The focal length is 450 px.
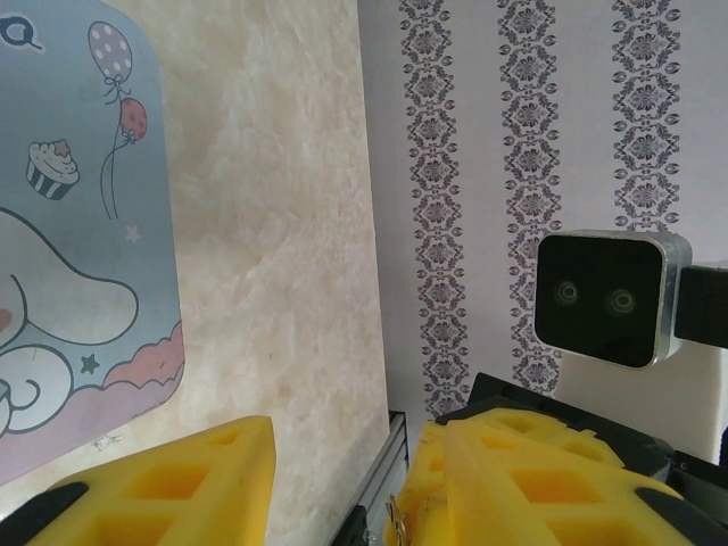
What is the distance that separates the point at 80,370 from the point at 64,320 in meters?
0.015

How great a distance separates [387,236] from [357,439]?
305 mm

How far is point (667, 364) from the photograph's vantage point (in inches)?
5.63

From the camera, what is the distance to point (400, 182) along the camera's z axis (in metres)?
0.667

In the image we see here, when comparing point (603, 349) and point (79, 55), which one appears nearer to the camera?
point (79, 55)

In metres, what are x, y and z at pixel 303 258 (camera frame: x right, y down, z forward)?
(-0.049, -0.017, 0.412)

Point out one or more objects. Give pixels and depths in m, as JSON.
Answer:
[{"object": "key", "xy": [395, 521], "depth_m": 0.097}]

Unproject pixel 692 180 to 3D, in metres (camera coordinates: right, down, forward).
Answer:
(0.410, -0.118, 0.540)

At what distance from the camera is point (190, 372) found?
0.269 m

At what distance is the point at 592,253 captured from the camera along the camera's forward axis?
146 mm

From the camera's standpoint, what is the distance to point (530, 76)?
587 mm

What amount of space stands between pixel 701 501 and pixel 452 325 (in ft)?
1.791

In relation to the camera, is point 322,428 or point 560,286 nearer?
point 560,286

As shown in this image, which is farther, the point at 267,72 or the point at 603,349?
the point at 267,72

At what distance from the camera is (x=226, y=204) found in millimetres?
309

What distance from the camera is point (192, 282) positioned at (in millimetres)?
274

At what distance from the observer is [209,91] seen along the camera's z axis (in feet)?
0.964

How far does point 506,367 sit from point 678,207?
30.1cm
